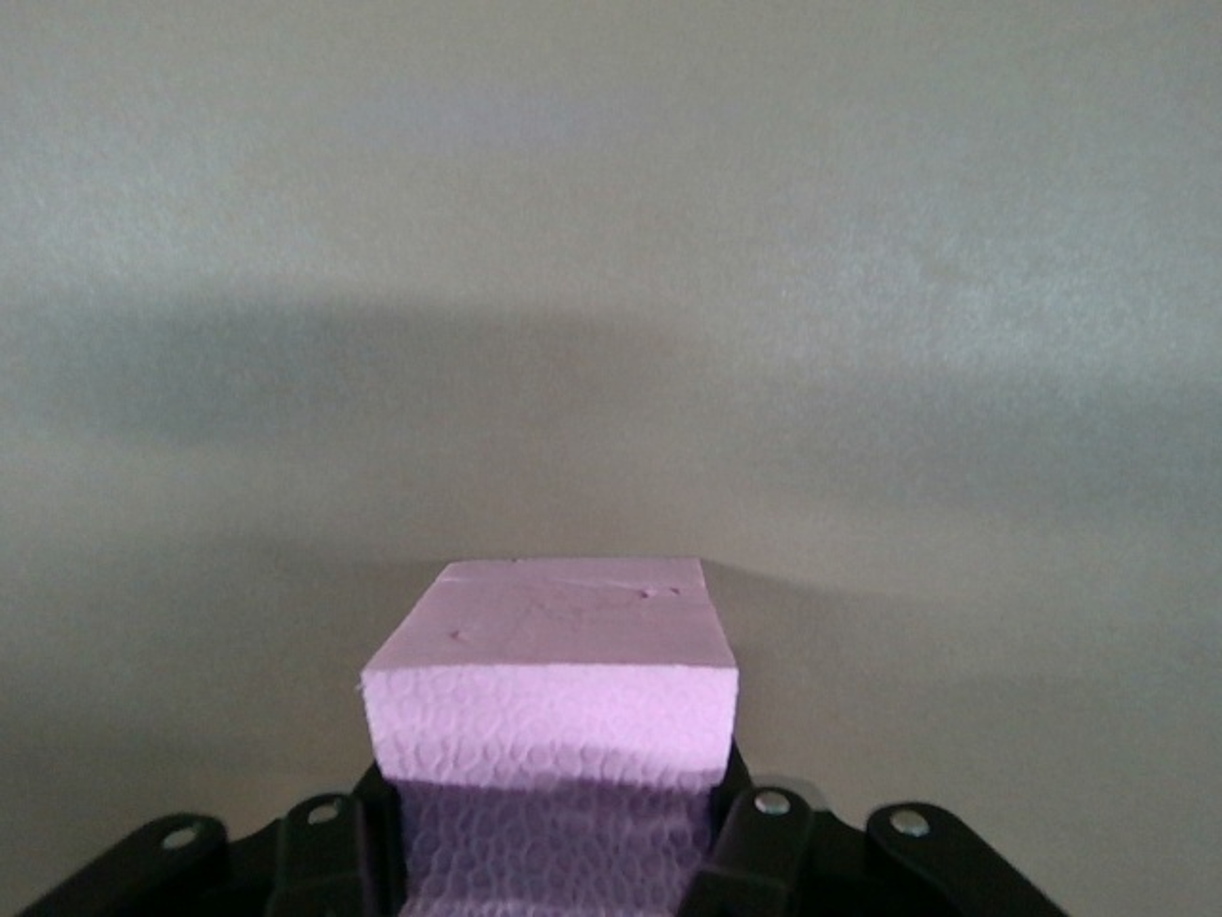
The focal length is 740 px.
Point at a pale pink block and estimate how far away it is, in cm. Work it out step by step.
Pixel: (531, 673)
Opposite edges: (363, 670), (736, 674)
Size in pixels = √((736 - 363)² + (674 - 670)²) = 373 px
Physical size ≈ 5.9 cm
Distance = focal length · physical size / size in pixels = 740 · 5.9 / 373 = 11.7 cm
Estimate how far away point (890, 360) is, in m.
0.164
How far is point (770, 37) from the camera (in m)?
0.153
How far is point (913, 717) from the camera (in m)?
0.178
